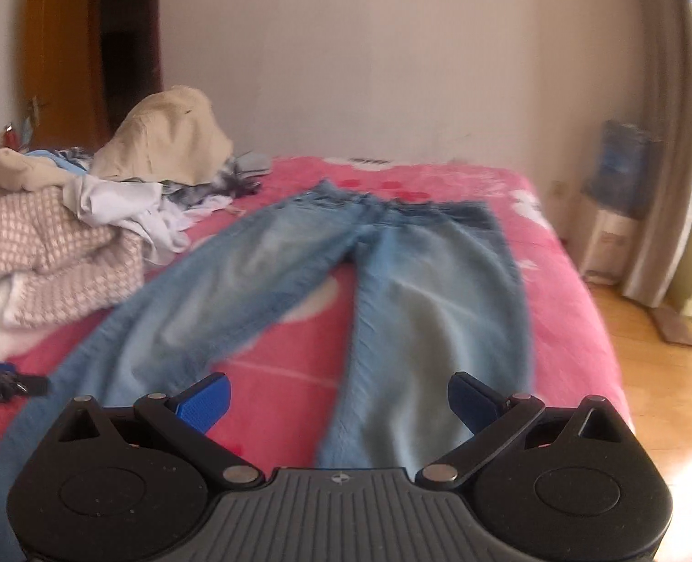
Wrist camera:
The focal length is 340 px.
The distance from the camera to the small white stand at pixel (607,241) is 45.6 inches.
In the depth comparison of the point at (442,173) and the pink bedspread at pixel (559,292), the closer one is the pink bedspread at pixel (559,292).
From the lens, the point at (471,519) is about 1.6 inches away.
